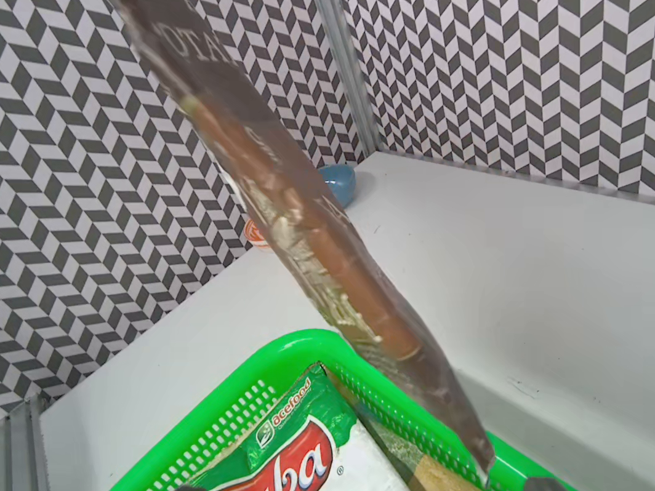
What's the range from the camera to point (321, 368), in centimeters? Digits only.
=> 35.3
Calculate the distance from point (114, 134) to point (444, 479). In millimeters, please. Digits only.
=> 587
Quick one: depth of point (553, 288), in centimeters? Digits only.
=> 44.0
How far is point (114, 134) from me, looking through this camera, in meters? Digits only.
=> 0.600
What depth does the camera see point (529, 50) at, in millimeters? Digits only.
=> 509
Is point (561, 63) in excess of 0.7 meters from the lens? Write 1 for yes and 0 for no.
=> 0
